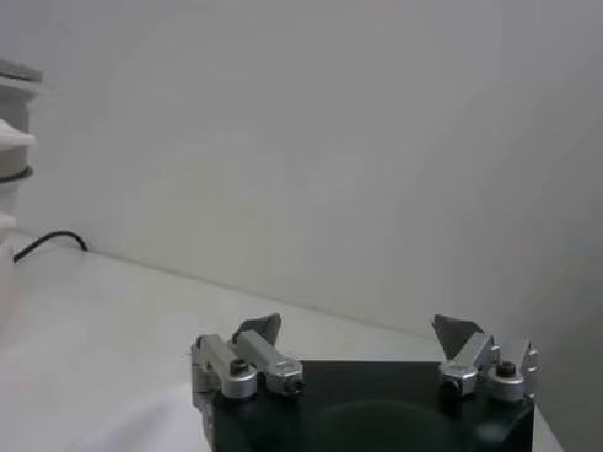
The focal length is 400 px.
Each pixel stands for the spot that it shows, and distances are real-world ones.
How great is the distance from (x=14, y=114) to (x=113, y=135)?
29.3 cm

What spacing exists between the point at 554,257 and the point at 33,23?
815mm

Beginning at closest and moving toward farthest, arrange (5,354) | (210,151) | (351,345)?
(5,354) < (351,345) < (210,151)

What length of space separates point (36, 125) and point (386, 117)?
0.529 m

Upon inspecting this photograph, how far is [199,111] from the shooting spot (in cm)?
58.8

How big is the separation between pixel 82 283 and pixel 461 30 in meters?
0.574

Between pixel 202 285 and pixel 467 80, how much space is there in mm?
458

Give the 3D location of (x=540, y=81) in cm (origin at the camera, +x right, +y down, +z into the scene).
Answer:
(29.8, -18.0, 47.2)

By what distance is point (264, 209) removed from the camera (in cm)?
57.7

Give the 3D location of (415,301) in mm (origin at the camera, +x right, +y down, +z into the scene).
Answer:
(160, 106, 550)

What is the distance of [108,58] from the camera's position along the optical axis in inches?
24.08

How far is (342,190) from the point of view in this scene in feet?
1.798

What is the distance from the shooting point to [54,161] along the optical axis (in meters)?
0.645

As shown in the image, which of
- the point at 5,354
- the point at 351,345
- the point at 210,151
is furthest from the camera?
the point at 210,151

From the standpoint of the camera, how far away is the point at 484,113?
0.492 meters

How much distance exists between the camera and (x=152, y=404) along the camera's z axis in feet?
1.011

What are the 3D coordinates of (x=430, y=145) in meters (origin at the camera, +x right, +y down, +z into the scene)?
(0.169, -0.105, 0.513)

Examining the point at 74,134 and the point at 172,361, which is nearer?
the point at 172,361

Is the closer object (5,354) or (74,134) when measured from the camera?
(5,354)

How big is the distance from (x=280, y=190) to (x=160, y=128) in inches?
7.93

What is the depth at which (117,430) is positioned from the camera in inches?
11.05

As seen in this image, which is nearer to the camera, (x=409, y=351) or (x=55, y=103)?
(x=409, y=351)

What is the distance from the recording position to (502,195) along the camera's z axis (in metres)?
0.503
